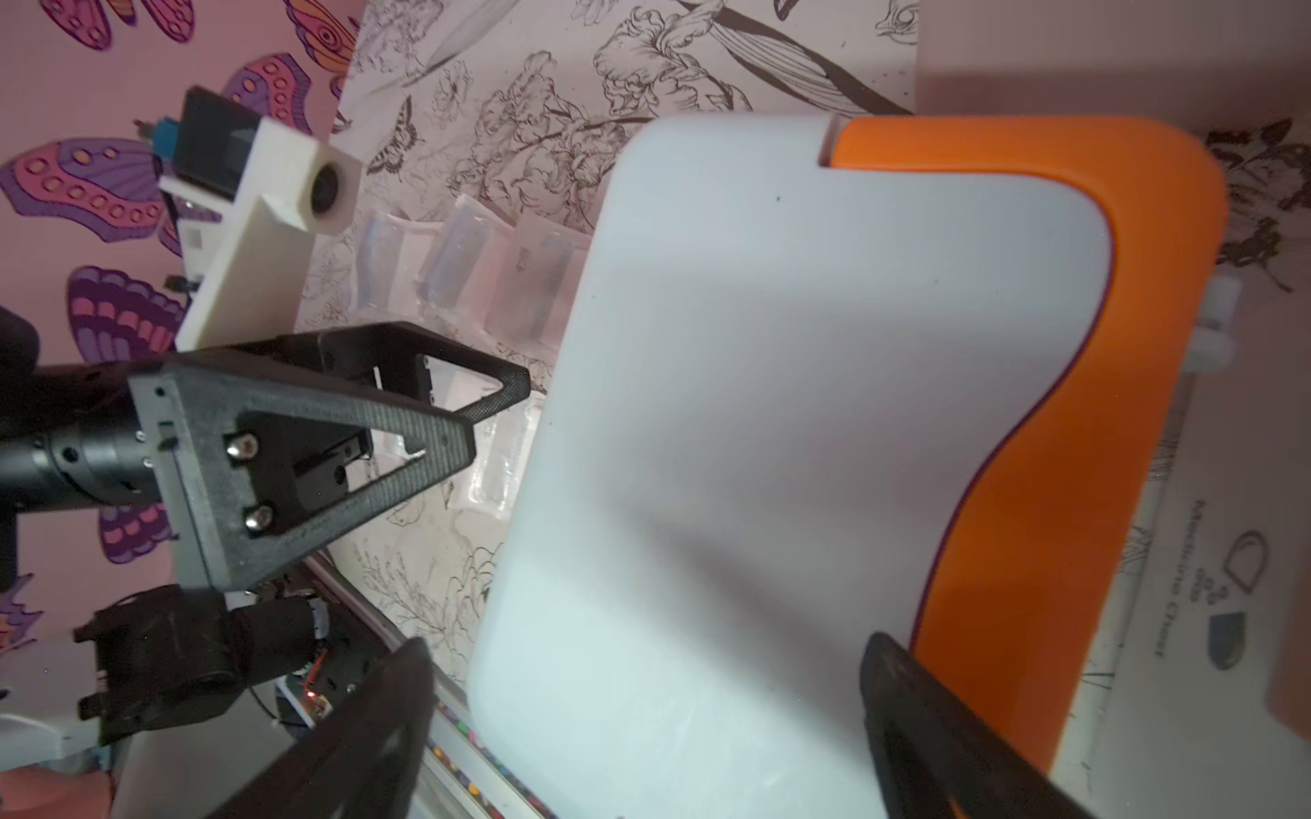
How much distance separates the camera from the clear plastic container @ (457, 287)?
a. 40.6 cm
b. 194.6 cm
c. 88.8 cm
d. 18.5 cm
a
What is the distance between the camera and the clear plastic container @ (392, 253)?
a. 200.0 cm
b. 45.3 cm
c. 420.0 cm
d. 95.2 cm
b
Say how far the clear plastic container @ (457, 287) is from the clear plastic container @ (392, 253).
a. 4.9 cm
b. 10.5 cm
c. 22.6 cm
b
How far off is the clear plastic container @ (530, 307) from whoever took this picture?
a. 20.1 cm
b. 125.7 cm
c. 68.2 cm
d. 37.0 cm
d
